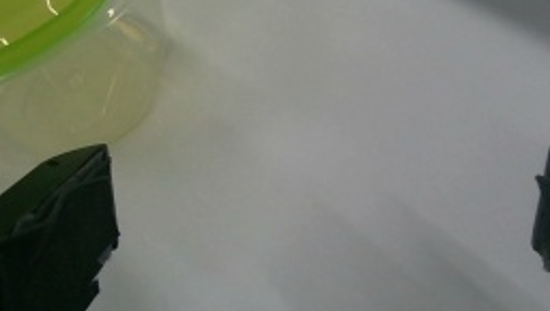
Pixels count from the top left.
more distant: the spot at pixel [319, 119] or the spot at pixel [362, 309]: the spot at pixel [319, 119]
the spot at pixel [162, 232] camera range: 0.147 m
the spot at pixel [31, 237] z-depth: 0.067 m
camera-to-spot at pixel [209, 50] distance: 0.180 m
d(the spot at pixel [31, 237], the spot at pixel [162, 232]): 0.082 m
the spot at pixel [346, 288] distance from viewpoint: 0.130 m
